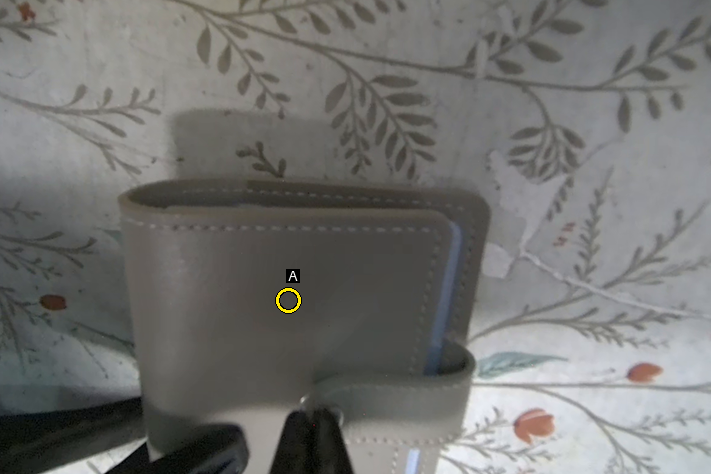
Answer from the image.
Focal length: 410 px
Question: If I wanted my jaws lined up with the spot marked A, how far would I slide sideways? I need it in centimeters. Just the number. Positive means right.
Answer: -0.5

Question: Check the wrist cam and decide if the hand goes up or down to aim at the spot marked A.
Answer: up

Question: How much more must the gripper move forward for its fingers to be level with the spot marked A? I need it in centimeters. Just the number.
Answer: 0.9

